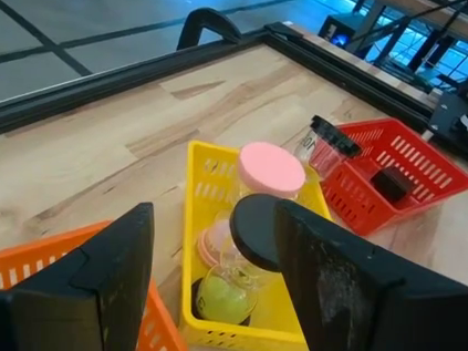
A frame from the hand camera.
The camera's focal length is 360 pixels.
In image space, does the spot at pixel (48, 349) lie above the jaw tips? no
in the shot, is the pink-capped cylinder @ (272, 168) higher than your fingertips yes
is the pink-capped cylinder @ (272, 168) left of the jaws no
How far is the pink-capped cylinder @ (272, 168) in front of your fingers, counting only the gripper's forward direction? approximately 4.4 inches
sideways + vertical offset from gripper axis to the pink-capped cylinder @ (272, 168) 1.7 inches right; 1.1 inches down
